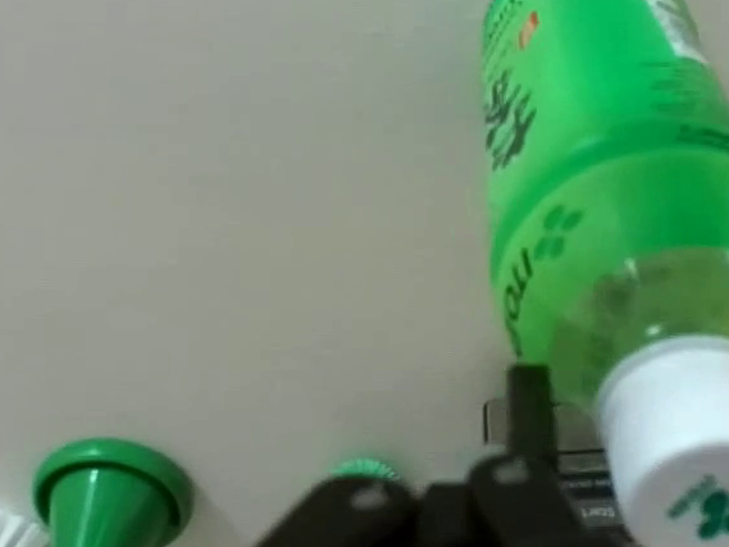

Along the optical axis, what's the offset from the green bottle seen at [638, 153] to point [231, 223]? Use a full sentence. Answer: Behind the green bottle seen at [638, 153], at a greater camera distance, sits point [231, 223], by 7.5 in.
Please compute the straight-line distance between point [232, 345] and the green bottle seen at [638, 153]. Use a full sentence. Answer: A string stretched from point [232, 345] to the green bottle seen at [638, 153] would measure 10.0 in.
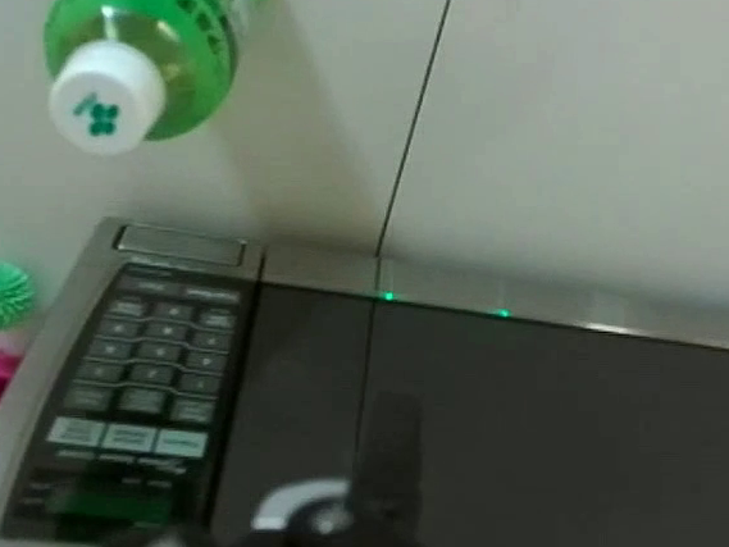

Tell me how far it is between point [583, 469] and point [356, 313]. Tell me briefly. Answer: The distance of point [583, 469] from point [356, 313] is about 5.8 in.
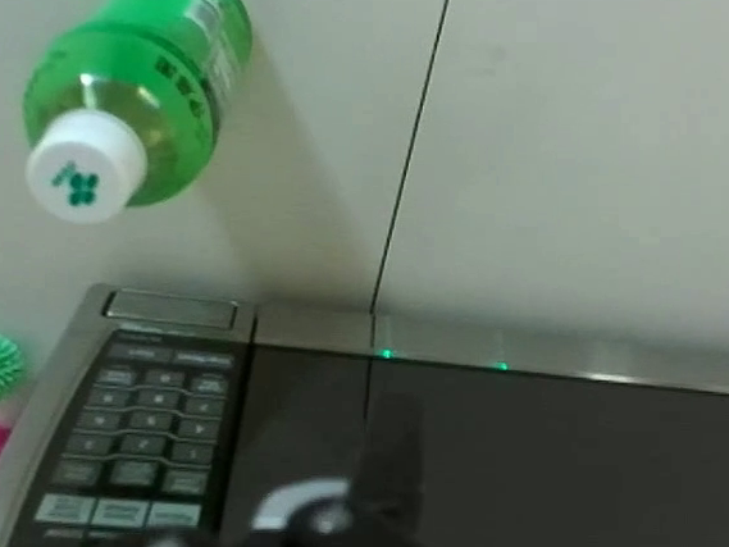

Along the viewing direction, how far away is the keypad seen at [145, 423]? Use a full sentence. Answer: In camera coordinates, the keypad seen at [145, 423] has a depth of 16.7 in.
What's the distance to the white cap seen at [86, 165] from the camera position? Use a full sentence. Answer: From the lens, the white cap seen at [86, 165] is about 11.9 in away.
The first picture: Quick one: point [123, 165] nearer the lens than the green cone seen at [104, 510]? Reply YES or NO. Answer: YES
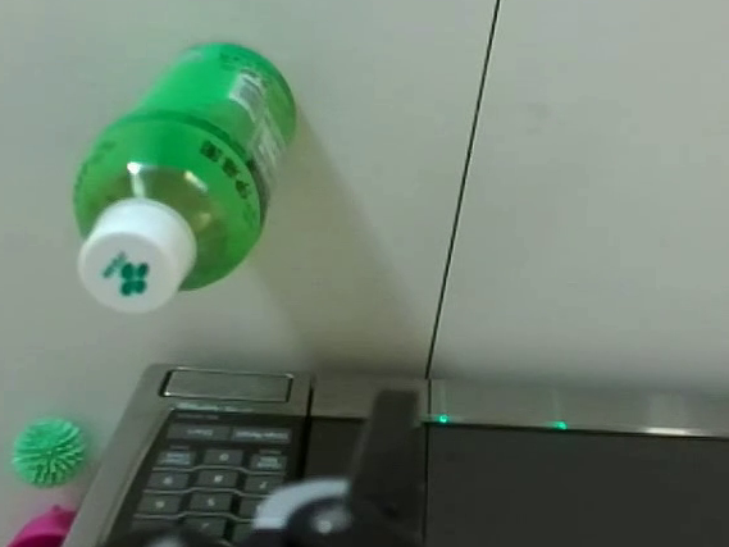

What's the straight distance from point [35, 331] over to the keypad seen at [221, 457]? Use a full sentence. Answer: From point [35, 331] to the keypad seen at [221, 457] it is 6.3 in.
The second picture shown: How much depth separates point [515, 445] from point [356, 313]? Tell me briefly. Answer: Relative to point [515, 445], point [356, 313] is further back by 2.8 in.
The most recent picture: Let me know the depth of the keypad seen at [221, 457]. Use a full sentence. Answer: The image puts the keypad seen at [221, 457] at a depth of 17.5 in.
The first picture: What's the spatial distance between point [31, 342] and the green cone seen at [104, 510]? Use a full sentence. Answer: The distance from point [31, 342] to the green cone seen at [104, 510] is 3.0 in.
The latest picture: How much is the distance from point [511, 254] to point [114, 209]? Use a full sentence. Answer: The direct distance between point [511, 254] and point [114, 209] works out to 10.3 in.
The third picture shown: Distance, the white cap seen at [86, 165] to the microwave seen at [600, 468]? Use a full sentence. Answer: The actual distance between the white cap seen at [86, 165] and the microwave seen at [600, 468] is close to 11.0 in.
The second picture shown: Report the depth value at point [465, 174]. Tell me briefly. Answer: Point [465, 174] sits 21.3 in from the camera.
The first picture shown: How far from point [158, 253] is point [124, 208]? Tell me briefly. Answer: Straight-line distance, point [124, 208] to point [158, 253]: 0.8 in.
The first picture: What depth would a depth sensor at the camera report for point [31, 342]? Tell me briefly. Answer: The distance between the lens and point [31, 342] is 16.0 in.
